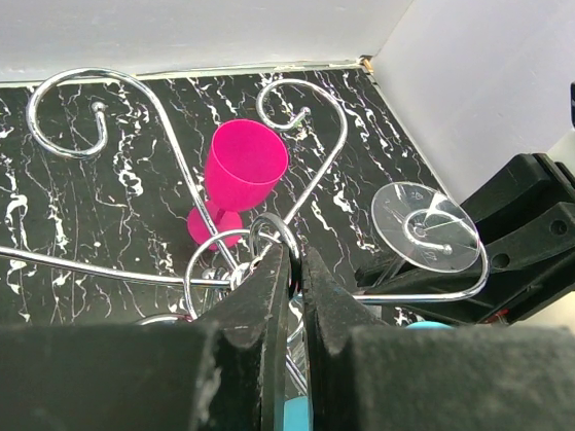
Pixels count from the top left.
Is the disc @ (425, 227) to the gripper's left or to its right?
right
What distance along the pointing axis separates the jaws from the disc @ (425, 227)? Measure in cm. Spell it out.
four centimetres
